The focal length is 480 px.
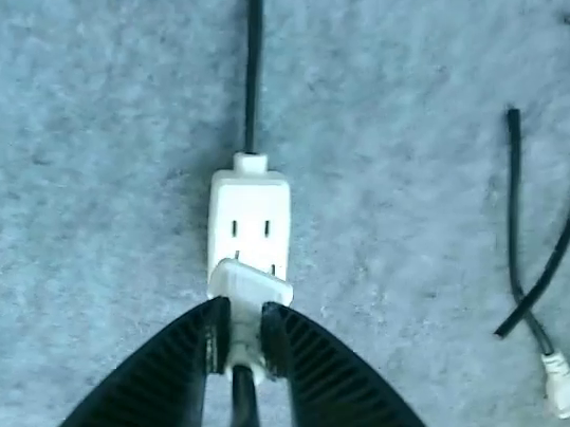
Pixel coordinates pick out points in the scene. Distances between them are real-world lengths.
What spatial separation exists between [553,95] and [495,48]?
0.117 feet

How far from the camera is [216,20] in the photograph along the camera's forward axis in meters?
0.17

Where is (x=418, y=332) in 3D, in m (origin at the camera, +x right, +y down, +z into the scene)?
(0.064, 0.057, 0.230)

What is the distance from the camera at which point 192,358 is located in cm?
10.0

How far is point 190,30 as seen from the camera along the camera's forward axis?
165 millimetres

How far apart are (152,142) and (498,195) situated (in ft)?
0.49

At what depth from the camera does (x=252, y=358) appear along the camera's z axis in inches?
4.66

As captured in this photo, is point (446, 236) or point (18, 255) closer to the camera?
point (18, 255)

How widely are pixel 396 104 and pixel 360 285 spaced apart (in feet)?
0.26

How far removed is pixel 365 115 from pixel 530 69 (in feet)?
0.23

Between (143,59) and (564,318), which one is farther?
(564,318)

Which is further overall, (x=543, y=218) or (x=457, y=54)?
(x=543, y=218)

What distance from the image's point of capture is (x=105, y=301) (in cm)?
19.2

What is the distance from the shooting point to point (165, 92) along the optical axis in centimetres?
17.0

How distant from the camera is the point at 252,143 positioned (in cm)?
18.0

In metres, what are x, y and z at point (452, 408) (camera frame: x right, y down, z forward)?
(0.088, 0.103, 0.253)

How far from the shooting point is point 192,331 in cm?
10.8

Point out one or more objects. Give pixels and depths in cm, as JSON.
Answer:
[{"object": "white plug", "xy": [250, 281], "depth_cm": 13.7}, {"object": "outlet socket", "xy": [250, 209], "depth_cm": 17.2}, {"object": "desk", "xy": [58, 174], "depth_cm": 17.2}]
